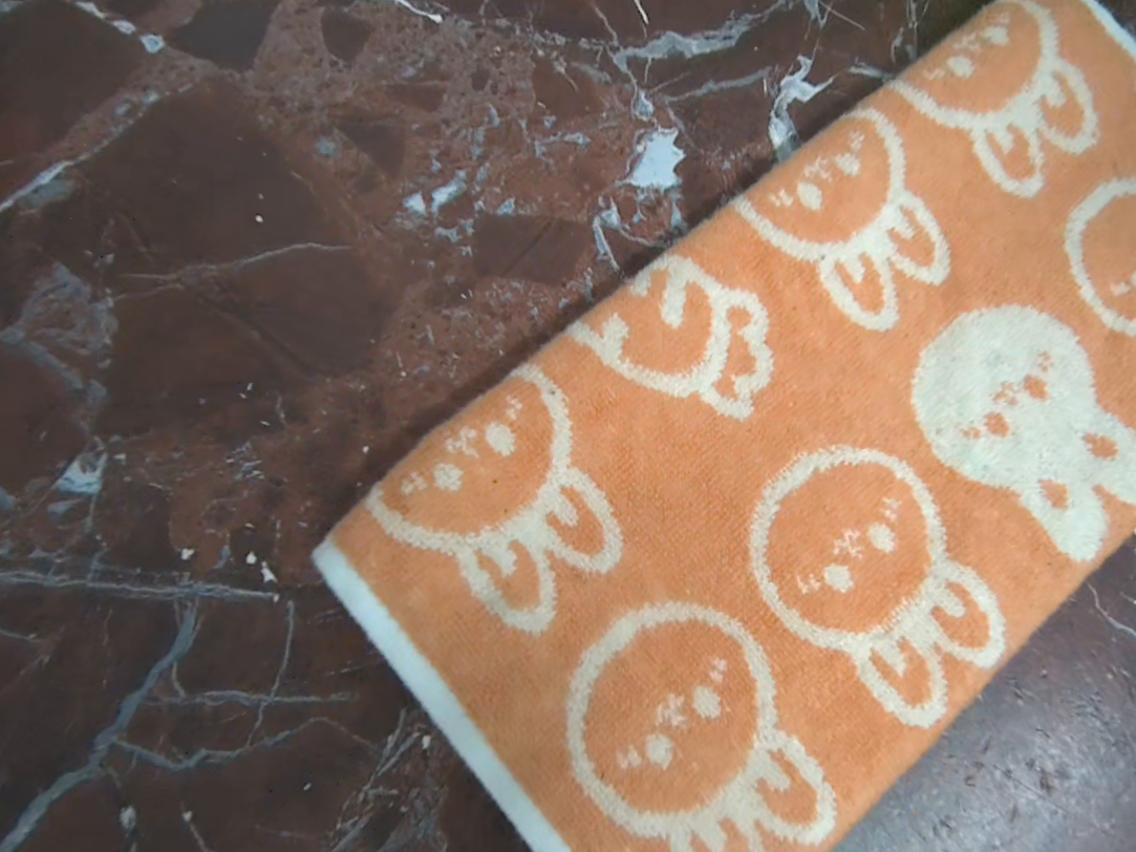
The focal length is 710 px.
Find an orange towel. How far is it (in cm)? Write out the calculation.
Position in the image: (691, 579)
Endpoints: (647, 268), (1017, 647)
Span in pixels = sqrt((1017 - 647)^2 + (647 - 268)^2) = 530 px
Physical span: about 12.9 cm
Depth = focal length * physical span / span in pixels = 710 * 12.9 / 530 = 17.3 cm
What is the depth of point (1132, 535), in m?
0.203
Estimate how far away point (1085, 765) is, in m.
0.188
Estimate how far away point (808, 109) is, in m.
0.221
